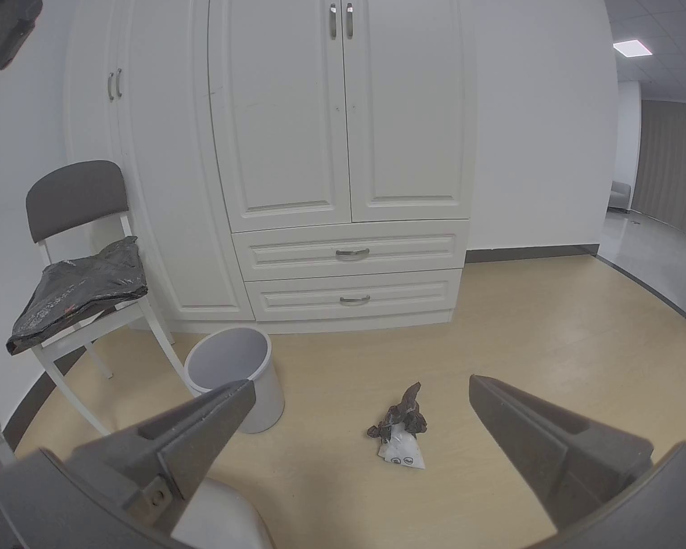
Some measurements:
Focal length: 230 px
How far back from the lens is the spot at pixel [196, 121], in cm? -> Maybe 55.3 cm.
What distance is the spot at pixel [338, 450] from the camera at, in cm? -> About 51.5 cm from the camera.
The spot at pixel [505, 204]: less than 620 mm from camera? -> No.
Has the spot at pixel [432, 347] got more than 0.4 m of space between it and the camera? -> Yes.
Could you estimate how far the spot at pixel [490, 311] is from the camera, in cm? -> It's about 94.1 cm away.
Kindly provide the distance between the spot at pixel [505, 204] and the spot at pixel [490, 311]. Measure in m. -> Just about 0.716 m.
